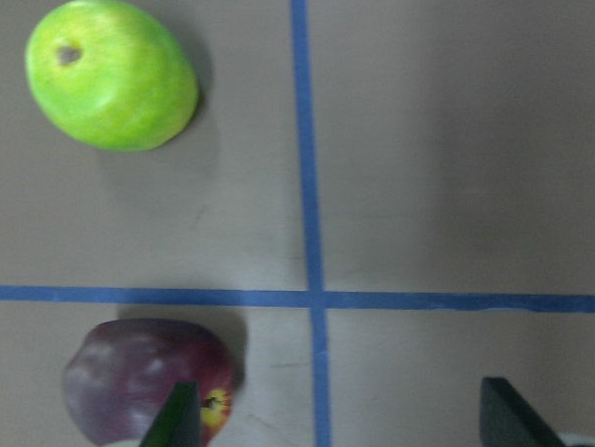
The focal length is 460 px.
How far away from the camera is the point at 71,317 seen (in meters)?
0.290

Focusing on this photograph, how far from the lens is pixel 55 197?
0.288 m

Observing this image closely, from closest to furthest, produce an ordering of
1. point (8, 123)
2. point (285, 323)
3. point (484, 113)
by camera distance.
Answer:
1. point (484, 113)
2. point (285, 323)
3. point (8, 123)

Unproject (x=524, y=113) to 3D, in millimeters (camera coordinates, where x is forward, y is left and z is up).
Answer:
(242, -120, 58)

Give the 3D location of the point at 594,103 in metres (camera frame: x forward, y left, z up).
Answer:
(0.236, -0.153, 0.062)

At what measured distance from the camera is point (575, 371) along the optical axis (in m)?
0.244

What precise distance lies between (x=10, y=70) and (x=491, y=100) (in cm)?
28.6

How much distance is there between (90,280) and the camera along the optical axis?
0.941ft

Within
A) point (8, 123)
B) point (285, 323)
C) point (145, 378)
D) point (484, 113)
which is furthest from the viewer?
point (8, 123)

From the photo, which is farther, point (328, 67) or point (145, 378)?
point (328, 67)

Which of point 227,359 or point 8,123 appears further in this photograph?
point 8,123

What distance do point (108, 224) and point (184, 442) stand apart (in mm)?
185

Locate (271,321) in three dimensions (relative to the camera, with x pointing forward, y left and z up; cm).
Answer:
(26.9, 1.5, -5.7)

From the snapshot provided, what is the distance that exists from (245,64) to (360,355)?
0.179 m

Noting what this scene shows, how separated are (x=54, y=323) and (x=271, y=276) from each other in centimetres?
14.4

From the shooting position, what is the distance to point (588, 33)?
235 millimetres

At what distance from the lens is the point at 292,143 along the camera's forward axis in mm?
262

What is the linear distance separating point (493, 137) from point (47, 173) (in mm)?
263

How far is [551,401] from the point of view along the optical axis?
247 mm

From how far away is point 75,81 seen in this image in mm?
213

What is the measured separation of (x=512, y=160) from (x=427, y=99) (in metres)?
0.056

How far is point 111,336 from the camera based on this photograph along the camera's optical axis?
241 millimetres
